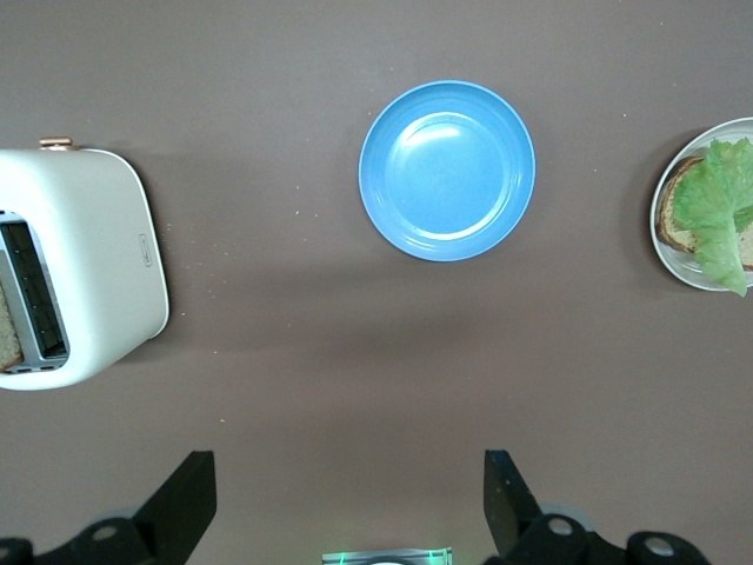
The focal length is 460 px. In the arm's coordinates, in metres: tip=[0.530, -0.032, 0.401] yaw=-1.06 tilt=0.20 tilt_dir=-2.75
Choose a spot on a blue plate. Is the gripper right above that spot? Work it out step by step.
Blue plate: pixel (448, 161)
Spot straight below the gripper: (378, 242)
Offset right in the picture ≈ 0.084 m
Offset up in the picture ≈ 0.094 m
Picture right, in the arm's axes = (cos(yaw), sin(yaw)) = (cos(-1.06), sin(-1.06)) = (0.489, -0.872)
Picture up, in the arm's axes = (-sin(yaw), cos(yaw)) = (0.872, 0.489)
Move = offset right × picture right + offset up × picture up = 0.084 × (0.489, -0.872) + 0.094 × (0.872, 0.489) = (0.123, -0.027) m
Goal = tip + move = (0.530, -0.032) + (0.123, -0.027) = (0.653, -0.059) m
Distance to move = √(0.123² + (-0.027)²) = 0.126 m
Lined up (within 0.02 m)? 0.126 ≥ 0.02, so no
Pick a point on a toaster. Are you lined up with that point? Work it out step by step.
Toaster: pixel (82, 276)
Spot straight below the gripper: (378, 242)
Offset right in the picture ≈ -0.267 m
Offset up in the picture ≈ 0.005 m (as if seen from straight overhead; perspective puts the point's pixel below the landing spot)
Picture right, in the arm's axes = (cos(yaw), sin(yaw)) = (cos(-1.06), sin(-1.06)) = (0.489, -0.872)
Picture up, in the arm's axes = (-sin(yaw), cos(yaw)) = (0.872, 0.489)
Move = offset right × picture right + offset up × picture up = -0.267 × (0.489, -0.872) + 0.005 × (0.872, 0.489) = (-0.126, 0.235) m
Goal = tip + move = (0.530, -0.032) + (-0.126, 0.235) = (0.404, 0.203) m
Distance to move = √((-0.126)² + 0.235²) = 0.267 m
Lined up (within 0.02 m)? 0.267 ≥ 0.02, so no
